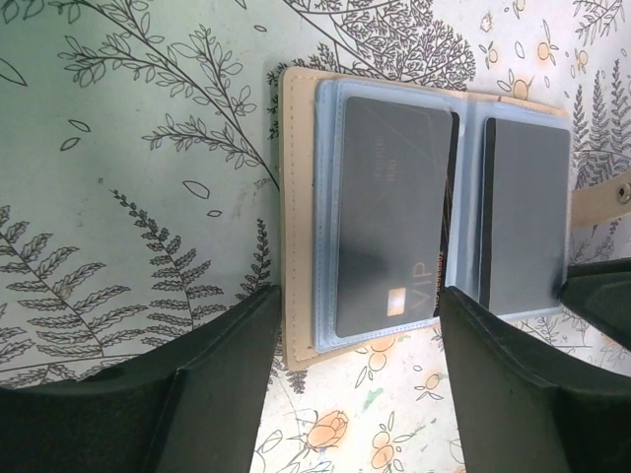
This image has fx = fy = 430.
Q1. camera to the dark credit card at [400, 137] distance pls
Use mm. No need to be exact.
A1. approximately 152 mm

